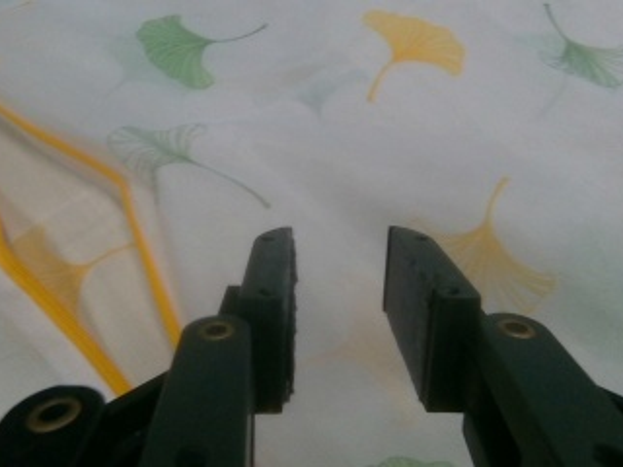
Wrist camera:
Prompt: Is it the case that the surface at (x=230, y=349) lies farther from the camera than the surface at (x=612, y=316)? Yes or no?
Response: no

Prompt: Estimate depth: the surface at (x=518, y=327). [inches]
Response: 2.8 in

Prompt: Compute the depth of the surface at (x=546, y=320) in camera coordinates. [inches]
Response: 6.3 in

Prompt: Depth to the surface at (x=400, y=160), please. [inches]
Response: 7.2 in

